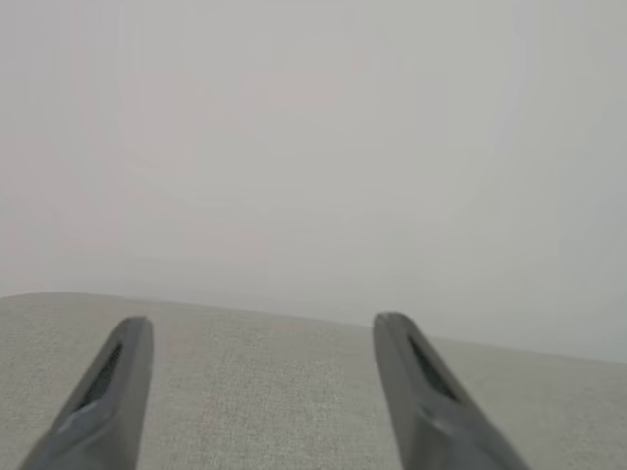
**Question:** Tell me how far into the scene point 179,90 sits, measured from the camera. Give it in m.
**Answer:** 0.591 metres

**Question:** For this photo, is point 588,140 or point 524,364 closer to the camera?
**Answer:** point 524,364

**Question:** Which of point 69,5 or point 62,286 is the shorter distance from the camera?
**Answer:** point 69,5

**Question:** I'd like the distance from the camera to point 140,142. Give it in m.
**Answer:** 0.612 metres

